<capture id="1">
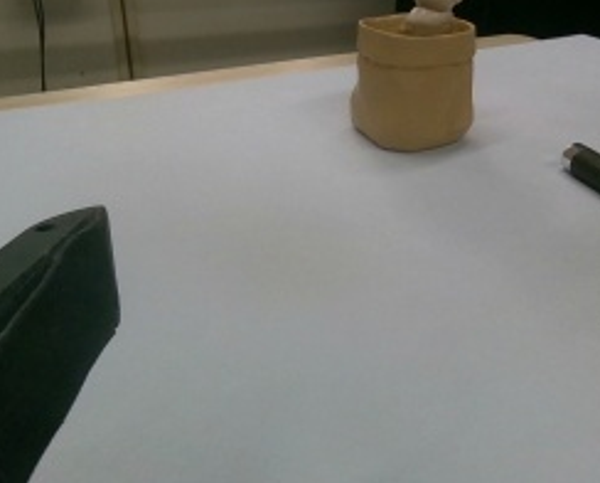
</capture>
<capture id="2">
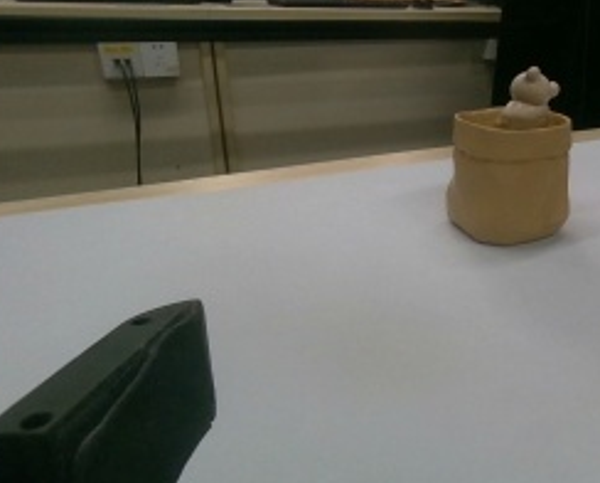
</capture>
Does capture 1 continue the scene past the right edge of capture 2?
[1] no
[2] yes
2
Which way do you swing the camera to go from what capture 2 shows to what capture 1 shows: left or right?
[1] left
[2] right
2
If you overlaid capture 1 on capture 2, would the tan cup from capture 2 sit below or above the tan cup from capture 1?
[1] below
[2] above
1
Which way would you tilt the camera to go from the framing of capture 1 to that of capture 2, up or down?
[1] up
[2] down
1
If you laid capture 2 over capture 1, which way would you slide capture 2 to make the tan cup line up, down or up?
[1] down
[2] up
2
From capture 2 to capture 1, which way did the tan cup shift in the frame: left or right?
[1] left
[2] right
1
